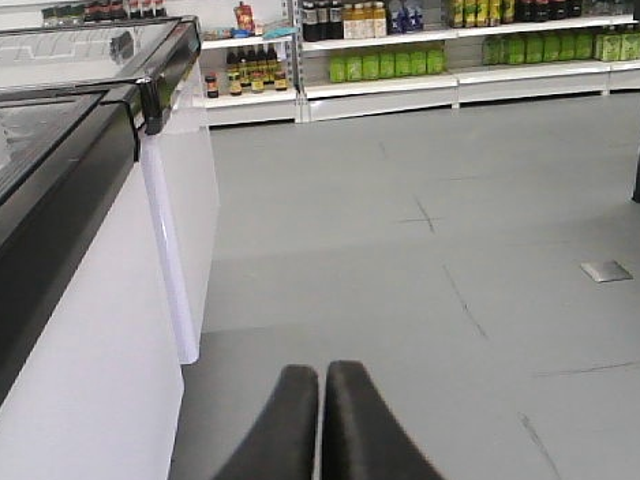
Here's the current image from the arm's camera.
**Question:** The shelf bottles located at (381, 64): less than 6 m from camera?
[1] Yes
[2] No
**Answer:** 1

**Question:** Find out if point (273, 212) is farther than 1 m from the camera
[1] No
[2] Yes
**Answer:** 2

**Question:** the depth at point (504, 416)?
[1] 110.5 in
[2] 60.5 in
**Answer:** 2

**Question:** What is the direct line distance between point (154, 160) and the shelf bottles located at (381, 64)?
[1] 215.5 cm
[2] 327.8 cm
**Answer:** 2

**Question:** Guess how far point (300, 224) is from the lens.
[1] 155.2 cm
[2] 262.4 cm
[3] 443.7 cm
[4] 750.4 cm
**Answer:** 2

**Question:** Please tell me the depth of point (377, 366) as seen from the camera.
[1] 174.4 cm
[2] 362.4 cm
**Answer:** 1

